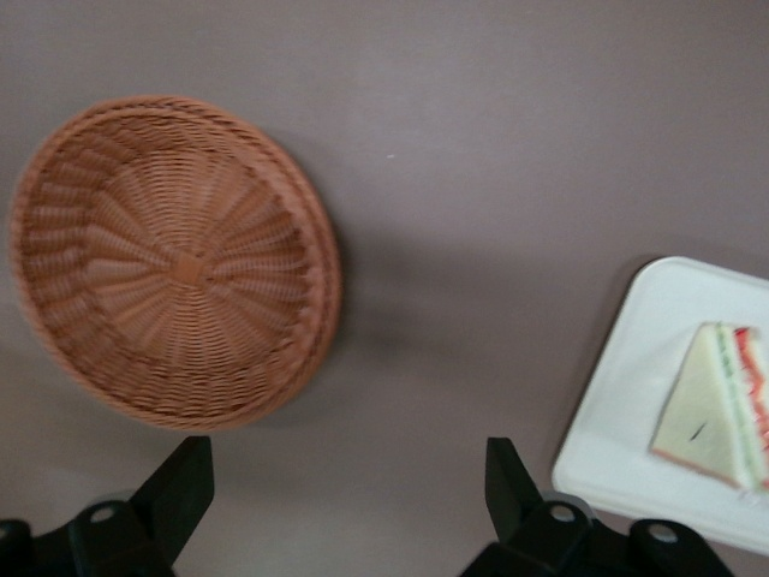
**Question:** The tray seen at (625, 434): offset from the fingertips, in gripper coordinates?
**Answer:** Right: 252 mm, down: 137 mm, forward: 282 mm.

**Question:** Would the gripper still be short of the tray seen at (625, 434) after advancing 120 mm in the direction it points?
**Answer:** Yes.

